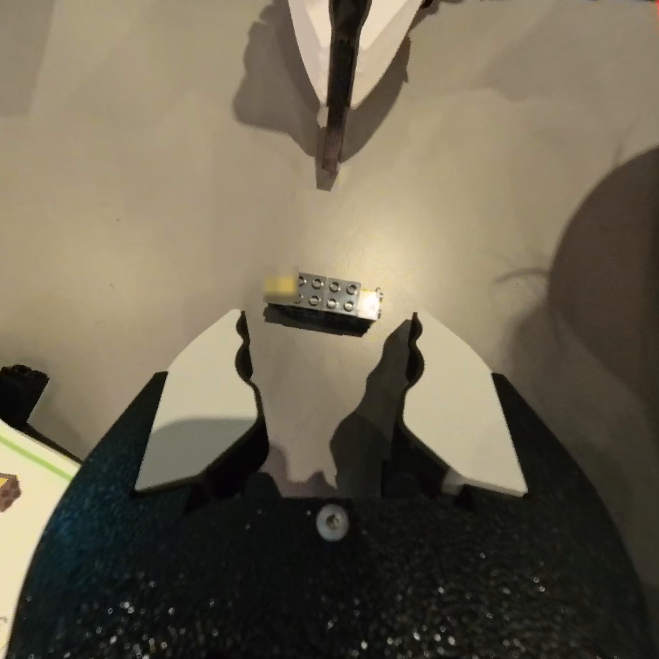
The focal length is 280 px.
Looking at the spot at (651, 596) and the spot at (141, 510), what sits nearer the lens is the spot at (141, 510).
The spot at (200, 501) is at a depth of 62 mm.
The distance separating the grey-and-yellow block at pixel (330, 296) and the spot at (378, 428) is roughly 70 mm.
